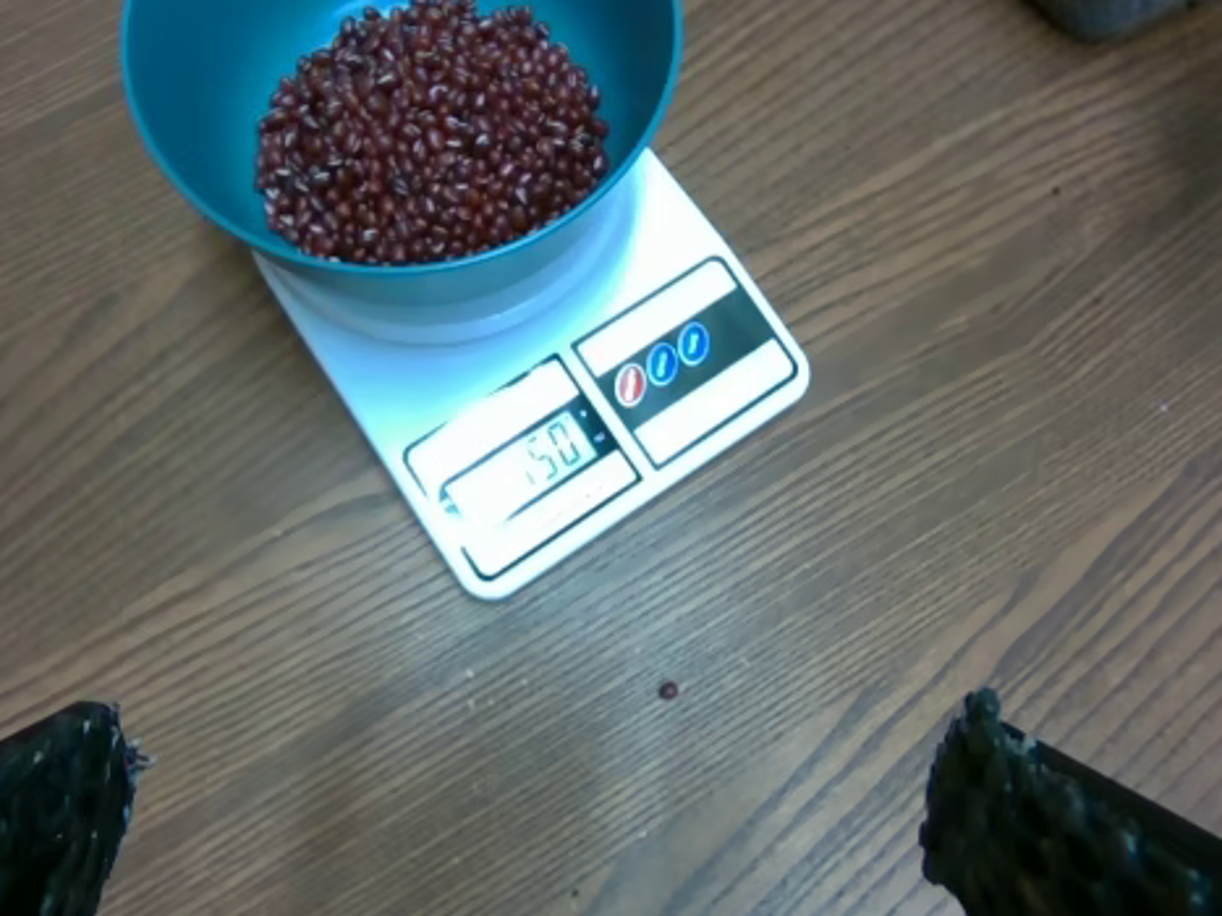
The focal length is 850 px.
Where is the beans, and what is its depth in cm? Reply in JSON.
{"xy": [425, 124], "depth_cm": 29.6}
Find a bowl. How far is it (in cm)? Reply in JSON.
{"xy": [202, 137], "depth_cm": 27.5}
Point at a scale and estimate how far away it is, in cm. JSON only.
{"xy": [710, 359], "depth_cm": 31.5}
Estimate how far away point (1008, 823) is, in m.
0.085
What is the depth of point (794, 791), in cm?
29.2
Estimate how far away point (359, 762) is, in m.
0.294
